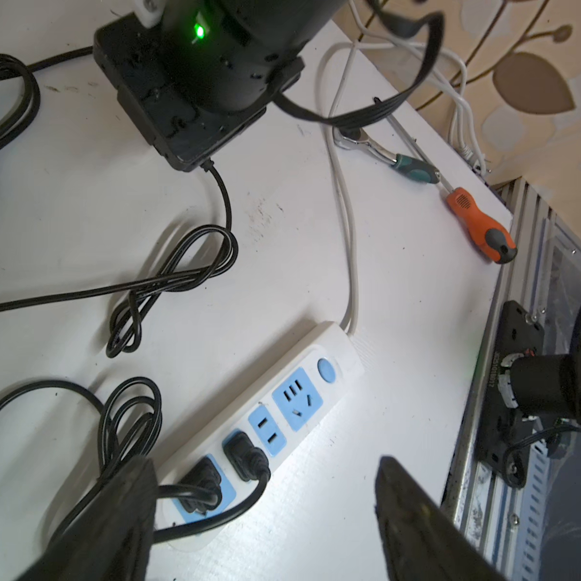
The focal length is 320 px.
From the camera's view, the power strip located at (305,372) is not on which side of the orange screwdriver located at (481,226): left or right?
right
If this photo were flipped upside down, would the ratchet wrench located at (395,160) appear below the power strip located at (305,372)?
yes
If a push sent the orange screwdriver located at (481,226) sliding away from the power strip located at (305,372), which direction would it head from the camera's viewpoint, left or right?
right
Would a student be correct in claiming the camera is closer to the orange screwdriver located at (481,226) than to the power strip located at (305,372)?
no
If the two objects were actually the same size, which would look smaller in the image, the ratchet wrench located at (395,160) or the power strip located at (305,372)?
the ratchet wrench
